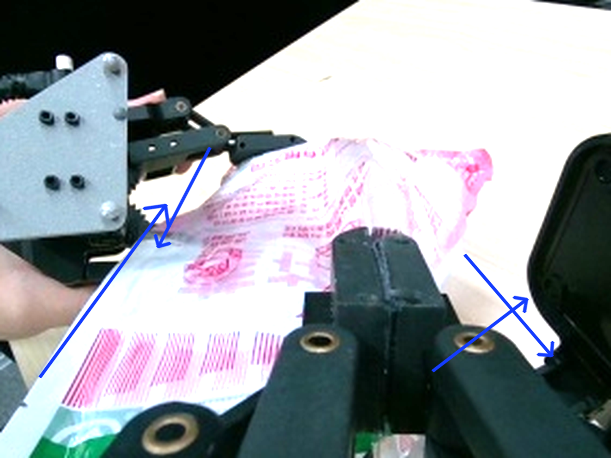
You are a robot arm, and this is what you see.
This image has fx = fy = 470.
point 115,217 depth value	14.9 centimetres
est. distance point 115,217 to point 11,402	130.2 centimetres
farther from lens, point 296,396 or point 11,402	Point 11,402
